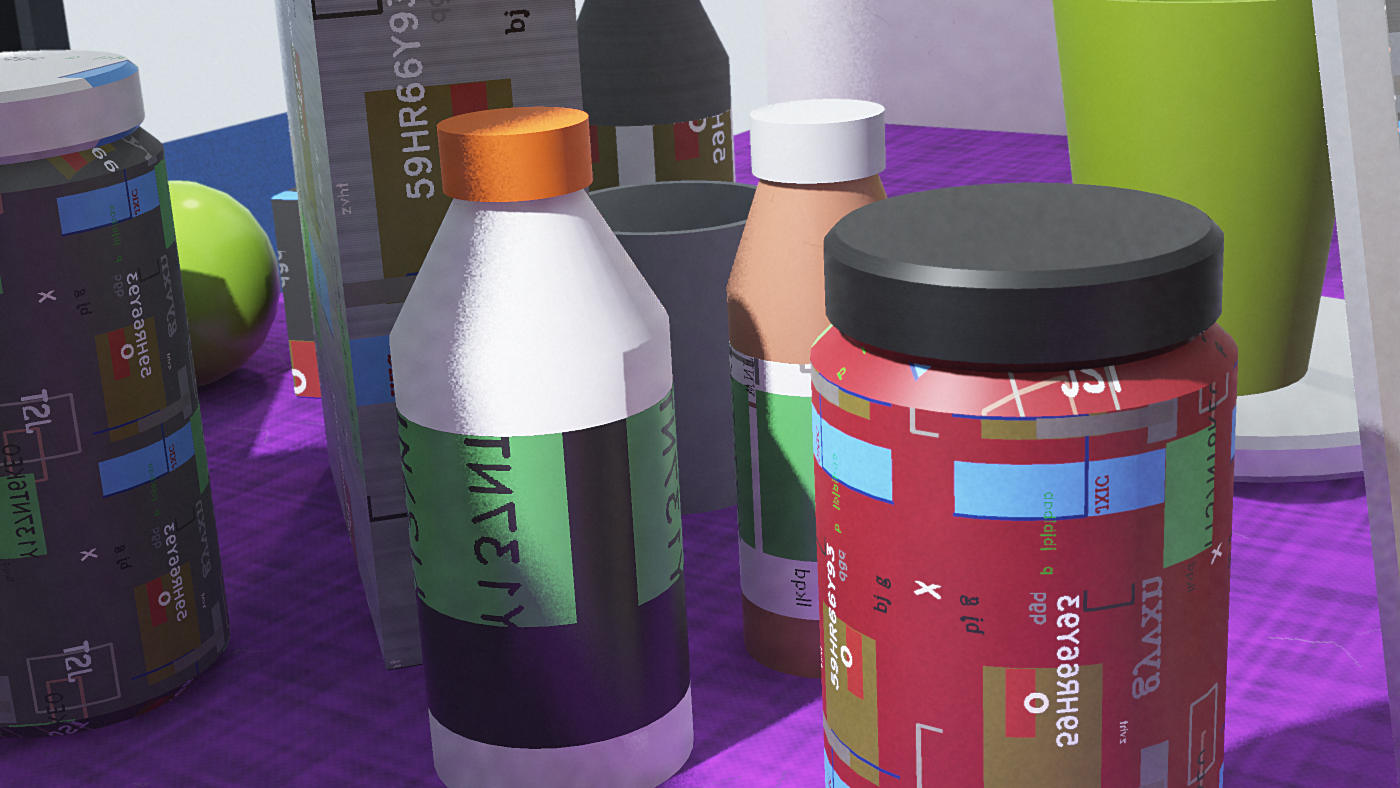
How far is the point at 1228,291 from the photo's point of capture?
48.7cm

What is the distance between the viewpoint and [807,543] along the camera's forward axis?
44.6 centimetres

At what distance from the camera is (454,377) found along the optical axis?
378 millimetres

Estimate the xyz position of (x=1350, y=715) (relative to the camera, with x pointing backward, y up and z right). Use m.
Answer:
(-0.427, -0.070, 0.142)

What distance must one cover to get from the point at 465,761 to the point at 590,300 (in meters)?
0.103

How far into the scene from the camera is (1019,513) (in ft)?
0.925

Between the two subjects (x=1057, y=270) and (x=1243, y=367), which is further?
(x=1243, y=367)

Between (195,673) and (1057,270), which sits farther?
(195,673)

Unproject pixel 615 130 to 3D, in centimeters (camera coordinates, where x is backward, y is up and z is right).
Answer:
(-61.7, 8.3, -2.7)

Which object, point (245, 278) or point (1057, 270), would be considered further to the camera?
point (245, 278)

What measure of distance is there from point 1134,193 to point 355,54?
0.187 m

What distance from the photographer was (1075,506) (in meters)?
0.281

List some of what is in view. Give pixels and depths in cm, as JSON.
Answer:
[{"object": "jar", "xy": [1024, 490], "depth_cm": 28.1}]

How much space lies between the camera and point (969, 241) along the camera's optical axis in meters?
0.293

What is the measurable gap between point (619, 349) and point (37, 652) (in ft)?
0.515

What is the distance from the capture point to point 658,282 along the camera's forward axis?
1.734 ft

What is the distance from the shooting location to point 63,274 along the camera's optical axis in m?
0.416

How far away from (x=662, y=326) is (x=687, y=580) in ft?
0.443
